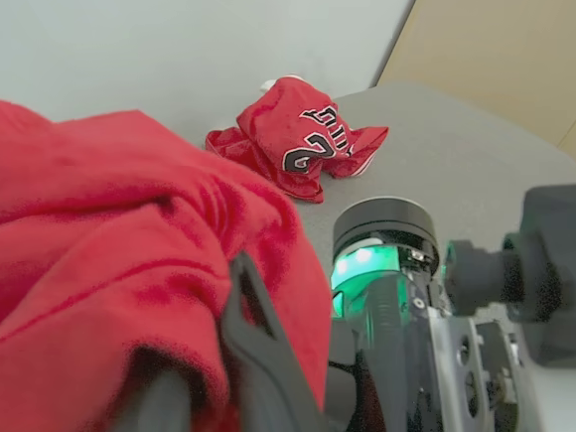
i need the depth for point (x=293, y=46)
Seen from the camera, point (x=293, y=46) lies at a depth of 117.1 cm.
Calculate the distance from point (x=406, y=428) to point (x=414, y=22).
Point (x=406, y=428) and point (x=414, y=22) sit about 156.7 cm from each other.
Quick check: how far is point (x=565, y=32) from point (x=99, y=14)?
distance from point (x=565, y=32) to point (x=99, y=14) is roughly 111.2 cm
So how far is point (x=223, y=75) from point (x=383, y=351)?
Point (x=383, y=351) lies at a distance from point (x=223, y=75) of about 92.6 cm.
